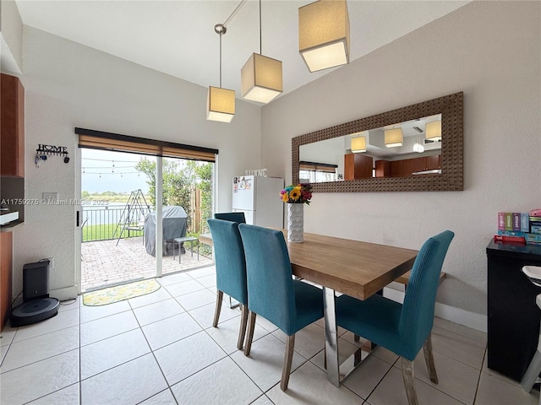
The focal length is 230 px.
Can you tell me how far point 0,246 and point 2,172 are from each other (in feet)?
2.13

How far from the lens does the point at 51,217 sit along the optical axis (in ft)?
8.31

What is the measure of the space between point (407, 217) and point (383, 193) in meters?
0.38

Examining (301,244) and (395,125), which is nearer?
(301,244)

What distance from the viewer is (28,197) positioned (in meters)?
2.40

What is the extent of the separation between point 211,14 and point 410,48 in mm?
2097

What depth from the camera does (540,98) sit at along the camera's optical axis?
1773 millimetres

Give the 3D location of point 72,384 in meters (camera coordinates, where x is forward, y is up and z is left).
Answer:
(1.48, -1.19, 1.30)

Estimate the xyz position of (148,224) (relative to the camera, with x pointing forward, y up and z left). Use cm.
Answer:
(346, -34, 187)

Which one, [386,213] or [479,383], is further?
[386,213]

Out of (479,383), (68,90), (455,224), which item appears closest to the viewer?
(479,383)

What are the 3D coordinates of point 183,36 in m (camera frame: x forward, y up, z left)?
(2.51, 1.85, 0.97)

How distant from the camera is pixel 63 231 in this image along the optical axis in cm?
261

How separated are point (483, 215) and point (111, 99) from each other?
4286 mm

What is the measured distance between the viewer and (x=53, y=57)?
2514 millimetres

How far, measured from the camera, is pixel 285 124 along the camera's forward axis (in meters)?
3.95

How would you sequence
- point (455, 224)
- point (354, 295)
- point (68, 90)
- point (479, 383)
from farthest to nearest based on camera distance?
point (68, 90) → point (455, 224) → point (479, 383) → point (354, 295)

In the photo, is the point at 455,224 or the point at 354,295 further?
the point at 455,224

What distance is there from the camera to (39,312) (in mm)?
2166

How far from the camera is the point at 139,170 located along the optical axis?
10.6ft

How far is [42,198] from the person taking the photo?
2479 millimetres

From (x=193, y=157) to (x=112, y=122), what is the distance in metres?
1.12

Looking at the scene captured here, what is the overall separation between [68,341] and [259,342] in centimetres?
162
